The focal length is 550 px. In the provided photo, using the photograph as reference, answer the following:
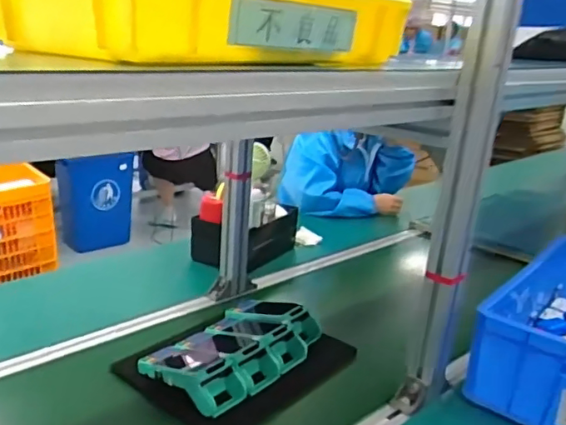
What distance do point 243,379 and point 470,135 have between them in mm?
455

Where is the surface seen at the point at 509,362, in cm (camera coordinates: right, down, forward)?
(31.3, 21.0, 81.1)

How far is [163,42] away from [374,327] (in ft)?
3.73

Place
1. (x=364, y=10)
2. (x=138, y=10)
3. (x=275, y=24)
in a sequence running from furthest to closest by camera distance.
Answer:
(x=364, y=10)
(x=275, y=24)
(x=138, y=10)

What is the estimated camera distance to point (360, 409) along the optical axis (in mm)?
864

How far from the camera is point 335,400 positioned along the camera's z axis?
890 millimetres

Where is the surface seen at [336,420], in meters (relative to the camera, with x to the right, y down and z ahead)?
(0.081, 0.325, 0.866)

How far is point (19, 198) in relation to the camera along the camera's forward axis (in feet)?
5.35

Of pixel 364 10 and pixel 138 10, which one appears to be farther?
pixel 364 10

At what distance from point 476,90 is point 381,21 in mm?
146

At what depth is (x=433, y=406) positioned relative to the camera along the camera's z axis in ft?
2.89

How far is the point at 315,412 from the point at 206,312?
0.28 meters

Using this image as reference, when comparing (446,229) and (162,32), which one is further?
(446,229)

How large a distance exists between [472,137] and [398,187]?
3.737ft

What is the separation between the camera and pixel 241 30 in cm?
51.5

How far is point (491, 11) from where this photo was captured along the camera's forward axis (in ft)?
2.22

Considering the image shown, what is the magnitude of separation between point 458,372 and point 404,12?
1.858ft

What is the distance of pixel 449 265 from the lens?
77.5 centimetres

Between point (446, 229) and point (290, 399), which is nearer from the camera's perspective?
point (446, 229)

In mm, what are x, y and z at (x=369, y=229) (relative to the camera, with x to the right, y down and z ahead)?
(243, 50, 1633)

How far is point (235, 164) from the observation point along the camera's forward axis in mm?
1055

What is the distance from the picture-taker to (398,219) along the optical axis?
175.7 centimetres

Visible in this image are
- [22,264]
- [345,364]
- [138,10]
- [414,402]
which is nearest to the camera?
[138,10]
